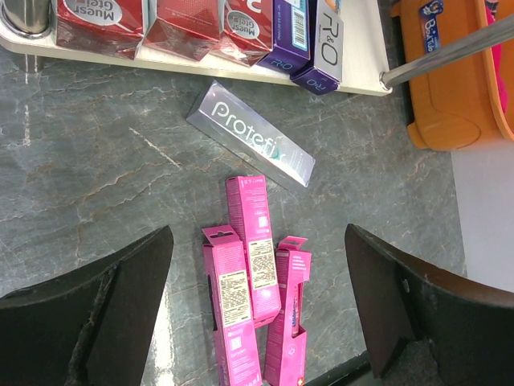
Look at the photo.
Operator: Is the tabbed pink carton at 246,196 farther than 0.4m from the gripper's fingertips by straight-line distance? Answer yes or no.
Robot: no
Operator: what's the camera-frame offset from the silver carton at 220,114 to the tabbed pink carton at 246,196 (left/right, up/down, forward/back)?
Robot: 0.03m to the right, then 0.09m down, then 0.01m forward
